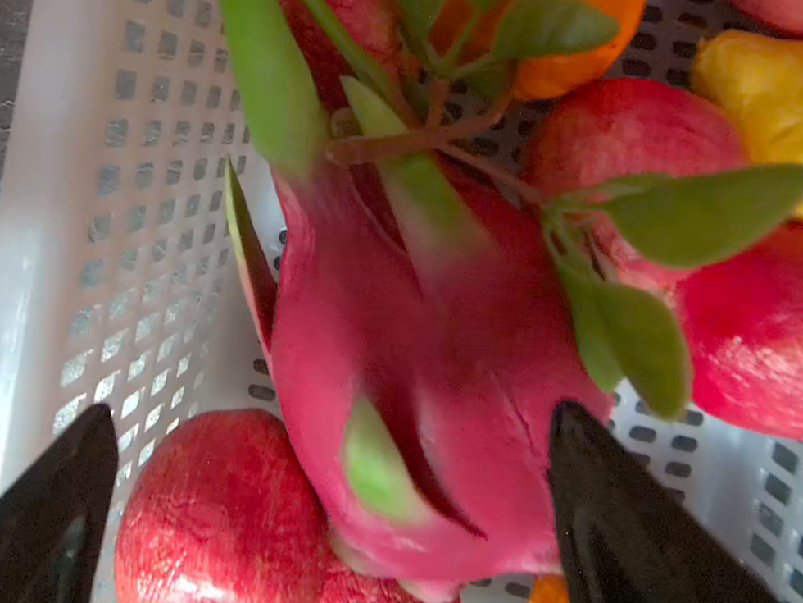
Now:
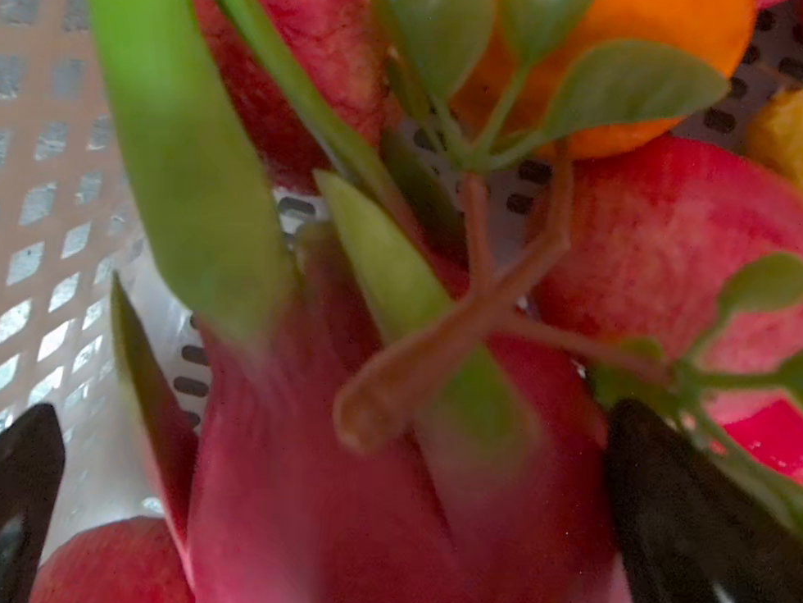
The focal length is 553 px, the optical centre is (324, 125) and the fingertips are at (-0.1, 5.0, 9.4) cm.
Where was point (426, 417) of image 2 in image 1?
[401, 217]
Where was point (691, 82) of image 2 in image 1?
[595, 19]
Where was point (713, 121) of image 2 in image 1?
[672, 78]
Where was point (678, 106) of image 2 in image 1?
[594, 40]
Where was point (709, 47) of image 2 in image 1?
out of view
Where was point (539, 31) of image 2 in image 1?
out of view
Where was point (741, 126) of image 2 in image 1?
[689, 77]
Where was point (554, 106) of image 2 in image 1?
[497, 36]
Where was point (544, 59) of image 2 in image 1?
[490, 7]
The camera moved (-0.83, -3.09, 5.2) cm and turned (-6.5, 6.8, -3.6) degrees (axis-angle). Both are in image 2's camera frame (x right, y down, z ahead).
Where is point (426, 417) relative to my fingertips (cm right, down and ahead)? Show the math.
Same point in image 1: (401, 217)
Lens distortion: small
With the camera's turn undone = (401, 217) rotated by (6.5, -6.8, 3.6) degrees = (330, 155)
Shift in y = 155 - 417 = -262 px
Pixels from centre = 155 - 125 = 30 px
Depth = (focal length * move down - pixels from centre * move ahead) / shift = (553 * (-3.09) - 30 * 5.2) / (-262) = (-1708.77 - 156) / (-262) = -1864.77 / (-262) = 7.1 cm
Right of the camera ~ 1.3 cm
Down from the camera ~ 3.5 cm
Offset = (right, down, depth) - fingertips = (1.3, 3.5, 7.1) - (-0.1, 5.0, 9.4) = (1.4, -1.5, -2.3) cm
Between the fingers? no
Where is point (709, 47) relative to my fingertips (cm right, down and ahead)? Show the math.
Same point in image 1: out of view, so can't triangulate
Depth ~ 9.3 cm
Right of the camera = (x - centre x) * depth / focal length = (709 - 324) * 9.3 / 553 = 6.5 cm
Down from the camera = (y - centre y) * depth / focal length = (47 - 125) * 9.3 / 553 = -1.3 cm
Offset = (right, down, depth) - fingertips = (6.5, -1.3, 9.3) - (-0.1, 5.0, 9.4) = (6.6, -6.3, -0.1) cm
Between the fingers? no
